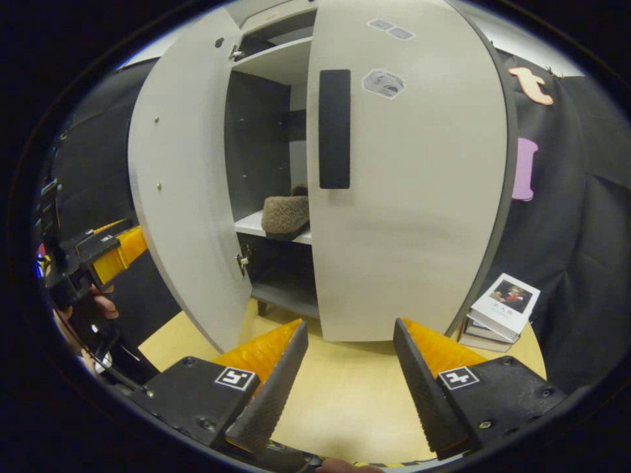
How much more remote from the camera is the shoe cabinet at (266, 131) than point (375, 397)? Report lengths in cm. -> 19.8 cm
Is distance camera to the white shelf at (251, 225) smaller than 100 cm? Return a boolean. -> true
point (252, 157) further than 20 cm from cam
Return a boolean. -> true
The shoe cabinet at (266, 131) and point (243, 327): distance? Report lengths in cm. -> 62.2 cm
